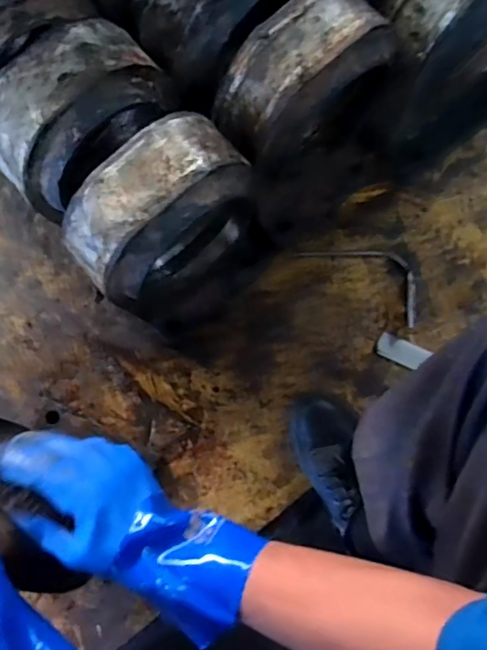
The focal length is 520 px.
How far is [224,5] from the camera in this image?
590 millimetres

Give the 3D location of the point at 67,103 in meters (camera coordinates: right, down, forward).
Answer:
(-0.186, -0.231, 0.549)

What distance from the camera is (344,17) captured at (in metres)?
0.567

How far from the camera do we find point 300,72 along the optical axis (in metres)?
0.553

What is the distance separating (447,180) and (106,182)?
61.6cm

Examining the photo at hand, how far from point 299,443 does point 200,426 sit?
156 mm

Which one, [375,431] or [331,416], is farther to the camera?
[331,416]

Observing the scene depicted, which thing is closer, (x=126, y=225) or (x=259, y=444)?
(x=126, y=225)

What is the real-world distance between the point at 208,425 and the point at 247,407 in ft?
0.219

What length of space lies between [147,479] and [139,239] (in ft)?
0.798

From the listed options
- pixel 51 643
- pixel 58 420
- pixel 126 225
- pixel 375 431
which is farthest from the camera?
pixel 58 420

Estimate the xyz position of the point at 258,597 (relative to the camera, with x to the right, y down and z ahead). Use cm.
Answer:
(1.1, 20.1, 37.4)

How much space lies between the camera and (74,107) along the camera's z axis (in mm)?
553

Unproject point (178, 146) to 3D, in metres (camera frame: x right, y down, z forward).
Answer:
(-0.067, -0.182, 0.540)

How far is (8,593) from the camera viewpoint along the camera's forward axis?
1.366 feet

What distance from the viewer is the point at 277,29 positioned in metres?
0.563

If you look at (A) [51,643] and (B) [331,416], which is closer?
(A) [51,643]

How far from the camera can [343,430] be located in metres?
0.764

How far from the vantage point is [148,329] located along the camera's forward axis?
2.718 feet

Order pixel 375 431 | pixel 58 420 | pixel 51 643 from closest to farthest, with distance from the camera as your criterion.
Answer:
pixel 51 643
pixel 375 431
pixel 58 420

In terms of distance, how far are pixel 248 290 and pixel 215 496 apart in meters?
0.324

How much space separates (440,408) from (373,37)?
0.400 meters

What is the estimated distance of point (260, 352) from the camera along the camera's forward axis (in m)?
0.821
